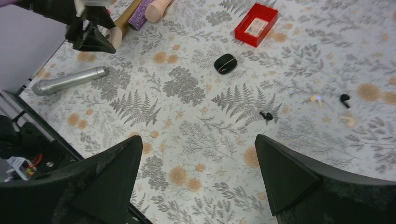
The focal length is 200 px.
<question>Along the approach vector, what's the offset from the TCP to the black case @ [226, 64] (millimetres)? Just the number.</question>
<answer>319</answer>
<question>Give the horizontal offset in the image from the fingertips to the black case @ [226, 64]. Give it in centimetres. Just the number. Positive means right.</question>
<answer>6.3</answer>
